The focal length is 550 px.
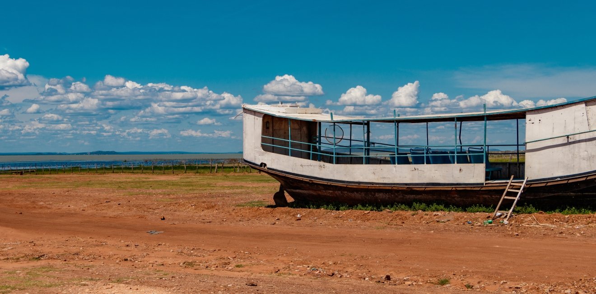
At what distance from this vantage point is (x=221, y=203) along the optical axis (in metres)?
24.2

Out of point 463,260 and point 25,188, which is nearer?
point 463,260

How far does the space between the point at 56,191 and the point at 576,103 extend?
28169mm

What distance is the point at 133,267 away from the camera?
37.0ft

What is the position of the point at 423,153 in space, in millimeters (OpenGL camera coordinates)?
(4248, -207, -18656)

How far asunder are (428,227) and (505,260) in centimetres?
446

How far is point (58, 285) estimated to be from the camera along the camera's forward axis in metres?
9.30

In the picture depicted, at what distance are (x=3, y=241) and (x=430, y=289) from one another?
38.0 ft

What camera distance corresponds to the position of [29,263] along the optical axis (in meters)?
11.9

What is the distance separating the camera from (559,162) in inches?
588

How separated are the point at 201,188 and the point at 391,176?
60.8ft

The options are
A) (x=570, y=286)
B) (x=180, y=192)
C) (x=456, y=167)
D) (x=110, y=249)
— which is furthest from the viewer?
(x=180, y=192)

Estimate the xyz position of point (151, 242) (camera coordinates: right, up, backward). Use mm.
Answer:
(-3837, -2496, -14453)

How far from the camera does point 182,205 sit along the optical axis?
22.6 metres

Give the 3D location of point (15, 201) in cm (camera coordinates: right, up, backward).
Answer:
(-1341, -260, -2612)

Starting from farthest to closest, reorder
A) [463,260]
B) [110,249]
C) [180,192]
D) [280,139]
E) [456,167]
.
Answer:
[180,192]
[280,139]
[456,167]
[110,249]
[463,260]

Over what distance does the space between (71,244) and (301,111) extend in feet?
31.6

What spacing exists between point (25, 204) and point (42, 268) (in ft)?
50.0

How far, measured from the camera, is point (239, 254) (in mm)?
12609

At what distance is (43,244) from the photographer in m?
14.4

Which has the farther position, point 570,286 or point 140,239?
point 140,239

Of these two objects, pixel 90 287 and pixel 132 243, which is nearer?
pixel 90 287

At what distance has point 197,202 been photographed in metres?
23.1
